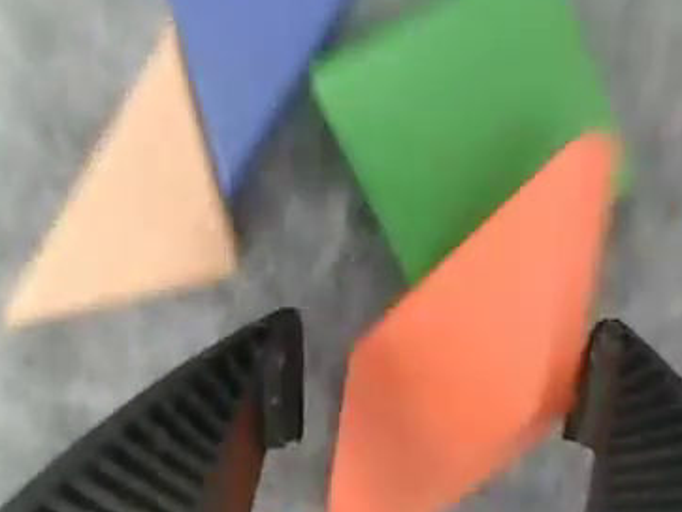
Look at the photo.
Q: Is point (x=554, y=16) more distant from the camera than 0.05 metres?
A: Yep
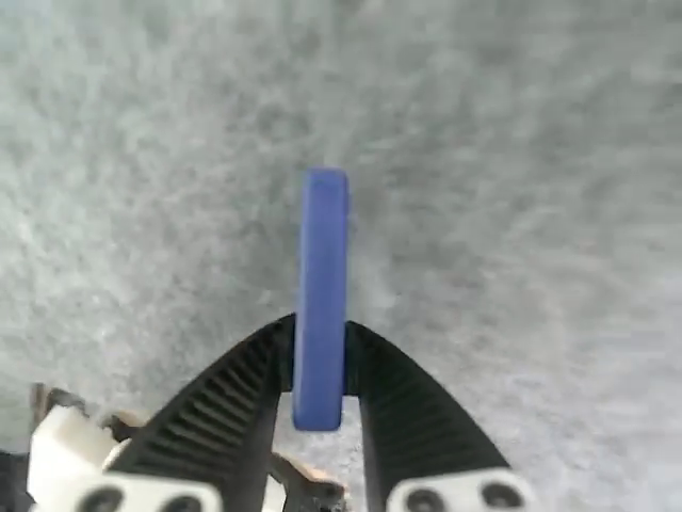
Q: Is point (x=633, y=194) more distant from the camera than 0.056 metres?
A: Yep
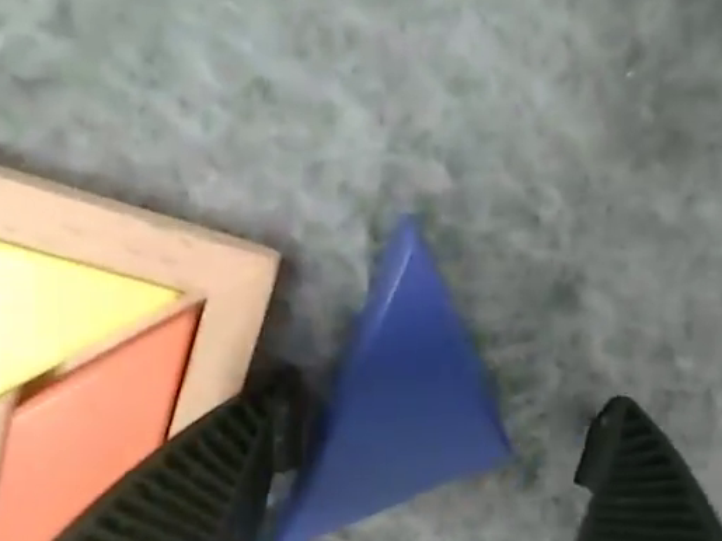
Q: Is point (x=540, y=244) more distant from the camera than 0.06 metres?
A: Yep
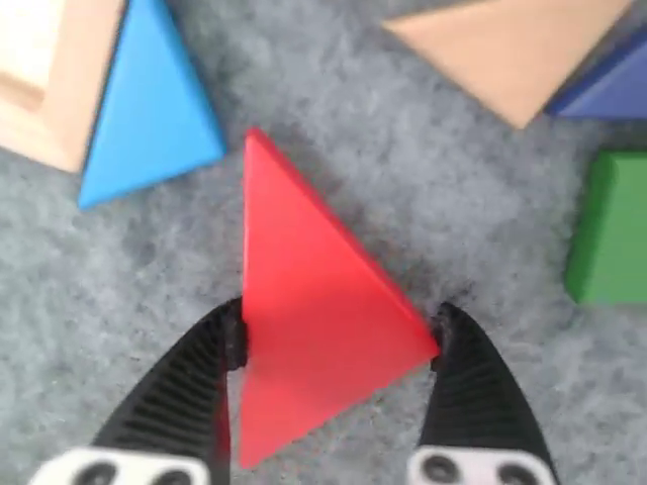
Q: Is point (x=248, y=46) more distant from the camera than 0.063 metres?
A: Yep
